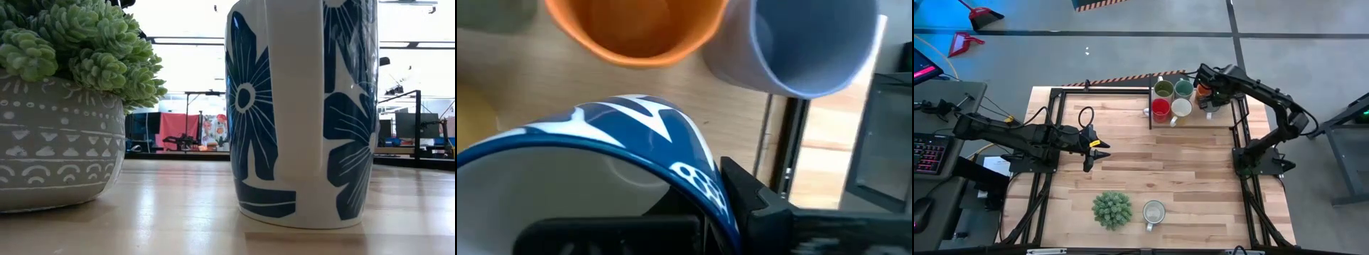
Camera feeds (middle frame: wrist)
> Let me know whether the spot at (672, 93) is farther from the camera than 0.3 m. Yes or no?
no
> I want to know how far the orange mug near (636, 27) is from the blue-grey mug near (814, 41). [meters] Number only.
0.142
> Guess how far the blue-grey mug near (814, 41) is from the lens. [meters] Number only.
0.178
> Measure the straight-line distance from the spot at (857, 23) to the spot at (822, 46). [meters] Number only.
0.027
